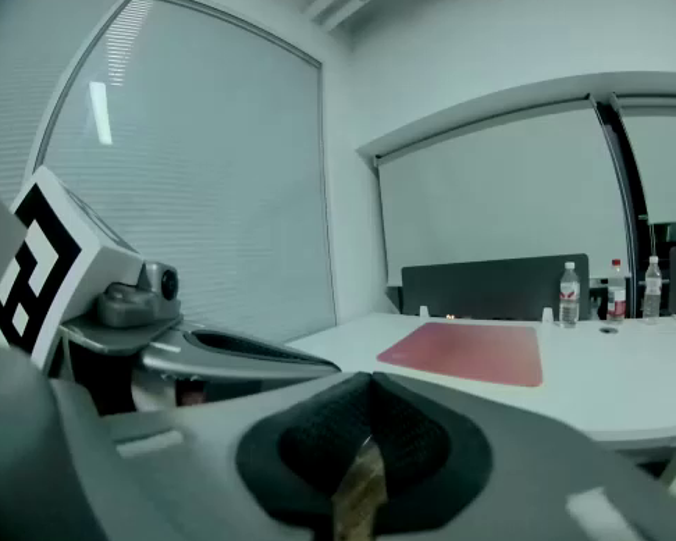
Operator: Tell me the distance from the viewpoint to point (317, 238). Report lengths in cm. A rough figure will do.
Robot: 104
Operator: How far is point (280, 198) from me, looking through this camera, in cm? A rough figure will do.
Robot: 92
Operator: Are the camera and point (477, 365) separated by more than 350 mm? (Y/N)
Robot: Y.
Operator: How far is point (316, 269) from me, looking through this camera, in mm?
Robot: 1028
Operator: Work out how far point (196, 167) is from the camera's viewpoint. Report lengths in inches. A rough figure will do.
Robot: 27
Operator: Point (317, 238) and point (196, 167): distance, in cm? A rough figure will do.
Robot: 60
